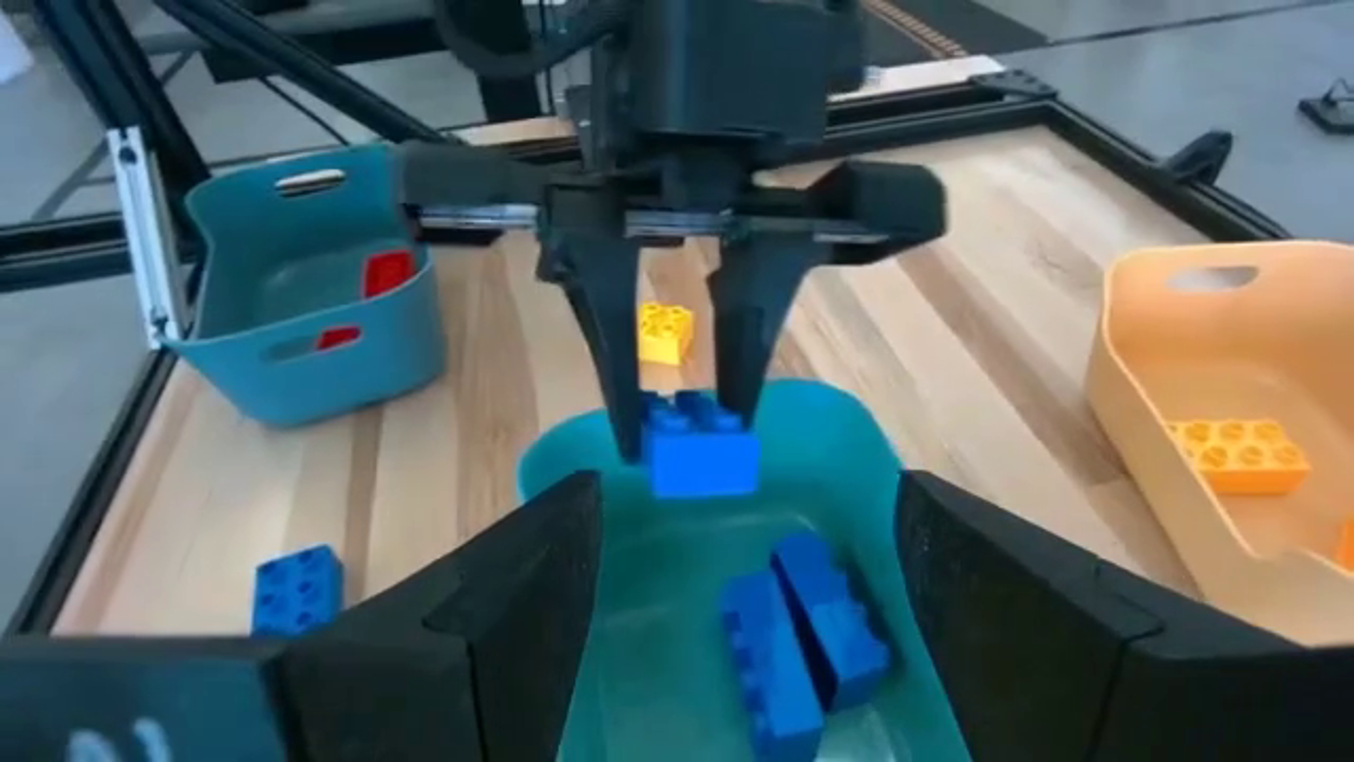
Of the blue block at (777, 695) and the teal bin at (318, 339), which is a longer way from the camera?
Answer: teal bin
